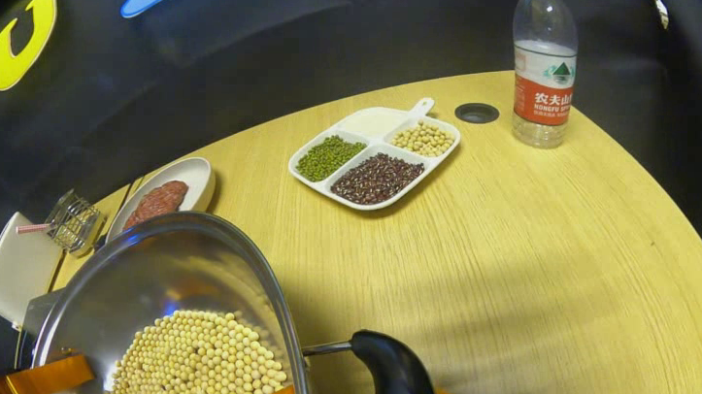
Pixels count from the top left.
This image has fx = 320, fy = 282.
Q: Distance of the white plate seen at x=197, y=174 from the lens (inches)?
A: 17 inches
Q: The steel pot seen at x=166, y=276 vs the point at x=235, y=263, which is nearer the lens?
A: the point at x=235, y=263
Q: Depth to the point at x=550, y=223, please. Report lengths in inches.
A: 8 inches
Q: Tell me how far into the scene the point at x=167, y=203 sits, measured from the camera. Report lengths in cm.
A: 39 centimetres
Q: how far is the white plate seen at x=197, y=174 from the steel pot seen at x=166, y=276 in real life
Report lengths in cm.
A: 28 centimetres
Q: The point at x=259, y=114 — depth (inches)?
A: 21 inches
